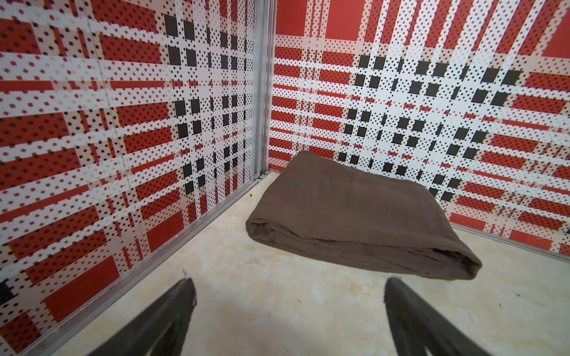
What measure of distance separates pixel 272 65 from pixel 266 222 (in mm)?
362

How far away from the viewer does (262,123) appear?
0.52 m

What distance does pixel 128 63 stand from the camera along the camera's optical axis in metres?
0.24

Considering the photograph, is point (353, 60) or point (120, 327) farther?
point (353, 60)

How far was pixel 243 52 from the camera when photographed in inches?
16.75

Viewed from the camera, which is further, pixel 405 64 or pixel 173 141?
pixel 405 64

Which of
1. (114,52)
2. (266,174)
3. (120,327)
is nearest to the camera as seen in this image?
(120,327)

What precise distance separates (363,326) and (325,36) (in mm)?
483

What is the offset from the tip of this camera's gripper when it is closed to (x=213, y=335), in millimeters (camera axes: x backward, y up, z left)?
(-108, -102, 76)

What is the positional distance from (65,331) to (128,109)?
256mm

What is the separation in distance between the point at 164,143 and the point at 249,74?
0.835 feet

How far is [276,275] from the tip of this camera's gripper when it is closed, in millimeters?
194

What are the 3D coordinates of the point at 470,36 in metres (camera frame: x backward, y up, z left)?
(-0.350, 0.229, -0.319)

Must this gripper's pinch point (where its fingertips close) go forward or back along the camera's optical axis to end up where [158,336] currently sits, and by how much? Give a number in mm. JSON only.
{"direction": "back", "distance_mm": 24}

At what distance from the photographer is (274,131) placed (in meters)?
0.55

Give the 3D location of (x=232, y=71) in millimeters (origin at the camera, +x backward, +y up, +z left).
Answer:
(-411, 201, 113)

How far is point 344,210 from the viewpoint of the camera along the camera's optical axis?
0.35 metres

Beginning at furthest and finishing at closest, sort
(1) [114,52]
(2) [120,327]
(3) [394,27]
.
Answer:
(3) [394,27]
(1) [114,52]
(2) [120,327]

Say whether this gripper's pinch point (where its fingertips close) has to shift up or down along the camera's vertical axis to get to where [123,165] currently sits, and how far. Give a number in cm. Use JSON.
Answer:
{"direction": "up", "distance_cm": 6.4}

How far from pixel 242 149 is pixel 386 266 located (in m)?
0.39

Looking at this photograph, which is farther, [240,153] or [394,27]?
[240,153]

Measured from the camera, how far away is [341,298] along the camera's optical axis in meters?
0.26

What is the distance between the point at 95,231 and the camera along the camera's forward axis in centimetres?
25.0

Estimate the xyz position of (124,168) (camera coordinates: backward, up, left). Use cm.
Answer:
(-26.3, 1.0, 21.5)

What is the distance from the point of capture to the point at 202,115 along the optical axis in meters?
0.36

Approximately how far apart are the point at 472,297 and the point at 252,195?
38.6 centimetres

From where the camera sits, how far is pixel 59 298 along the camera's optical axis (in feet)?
0.76
